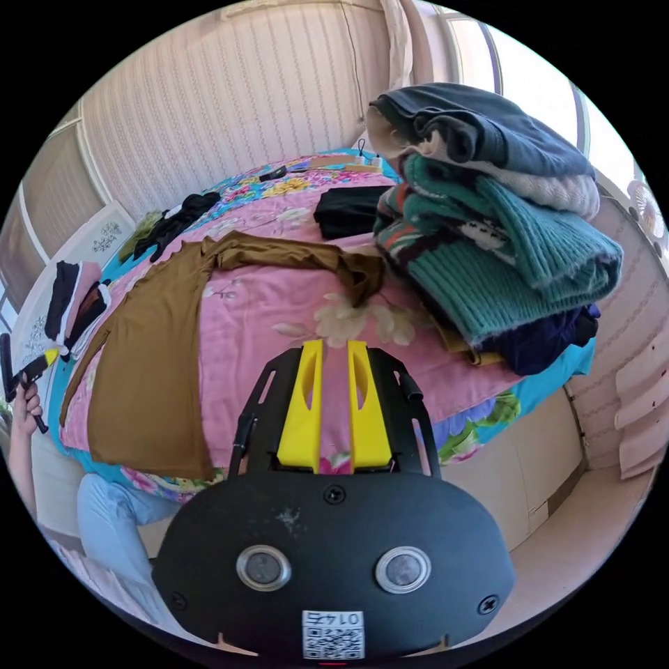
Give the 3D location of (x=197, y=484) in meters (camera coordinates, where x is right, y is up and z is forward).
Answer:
(-0.206, -0.213, 0.202)

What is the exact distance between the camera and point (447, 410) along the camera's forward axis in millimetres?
188

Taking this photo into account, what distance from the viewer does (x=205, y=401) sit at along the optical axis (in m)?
0.227

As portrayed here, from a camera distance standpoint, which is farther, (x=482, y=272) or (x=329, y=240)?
(x=329, y=240)

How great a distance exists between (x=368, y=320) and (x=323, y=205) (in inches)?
13.37

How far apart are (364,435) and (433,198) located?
17.2 centimetres

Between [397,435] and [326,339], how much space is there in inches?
7.70

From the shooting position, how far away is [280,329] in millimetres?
268

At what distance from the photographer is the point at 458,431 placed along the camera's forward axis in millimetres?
189

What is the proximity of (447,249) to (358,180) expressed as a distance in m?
0.712

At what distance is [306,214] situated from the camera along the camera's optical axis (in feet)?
1.503

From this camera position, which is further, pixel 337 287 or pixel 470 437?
pixel 337 287

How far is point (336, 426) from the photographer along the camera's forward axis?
7.94 inches

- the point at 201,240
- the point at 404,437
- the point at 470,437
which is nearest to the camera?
the point at 404,437

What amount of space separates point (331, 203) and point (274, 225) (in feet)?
0.524

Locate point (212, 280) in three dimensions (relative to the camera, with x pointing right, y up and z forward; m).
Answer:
(-0.270, 0.132, 0.367)

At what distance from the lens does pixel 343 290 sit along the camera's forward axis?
0.966ft

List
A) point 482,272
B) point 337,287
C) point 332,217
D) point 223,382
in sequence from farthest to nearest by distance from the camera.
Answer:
point 332,217 > point 337,287 > point 223,382 > point 482,272

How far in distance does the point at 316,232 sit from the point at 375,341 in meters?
0.309

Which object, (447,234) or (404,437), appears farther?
(447,234)

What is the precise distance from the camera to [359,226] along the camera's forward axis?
1.235ft

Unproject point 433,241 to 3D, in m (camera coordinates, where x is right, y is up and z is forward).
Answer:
(0.088, 0.090, 0.152)

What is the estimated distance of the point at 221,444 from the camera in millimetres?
203
